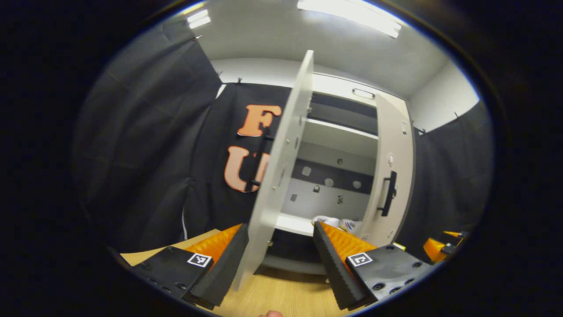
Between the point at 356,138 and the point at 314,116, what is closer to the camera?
the point at 356,138

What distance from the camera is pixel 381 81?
1.805 m

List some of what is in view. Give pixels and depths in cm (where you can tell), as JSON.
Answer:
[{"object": "grey shoe cabinet", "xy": [338, 137], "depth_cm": 59.7}, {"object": "wooden table", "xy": [286, 299]}]

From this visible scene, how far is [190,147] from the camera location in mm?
870

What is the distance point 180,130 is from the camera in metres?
0.761

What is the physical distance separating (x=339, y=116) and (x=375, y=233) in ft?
2.194

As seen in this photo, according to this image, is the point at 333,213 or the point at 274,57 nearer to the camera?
the point at 333,213

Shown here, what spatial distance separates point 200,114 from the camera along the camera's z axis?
94.8 centimetres

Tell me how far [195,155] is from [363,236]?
44.66 inches

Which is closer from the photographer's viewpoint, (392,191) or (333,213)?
(392,191)

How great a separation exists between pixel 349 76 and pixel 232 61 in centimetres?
223.5

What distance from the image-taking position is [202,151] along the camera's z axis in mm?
954

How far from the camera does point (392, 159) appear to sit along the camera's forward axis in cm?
38.7

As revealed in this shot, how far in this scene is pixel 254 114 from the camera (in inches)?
42.17

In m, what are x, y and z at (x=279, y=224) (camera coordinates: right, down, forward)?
(-0.003, 0.256, 0.456)

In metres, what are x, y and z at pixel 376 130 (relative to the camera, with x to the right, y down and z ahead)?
(0.555, -0.203, 0.661)

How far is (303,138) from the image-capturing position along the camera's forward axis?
74.3 centimetres

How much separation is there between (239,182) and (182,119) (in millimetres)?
647
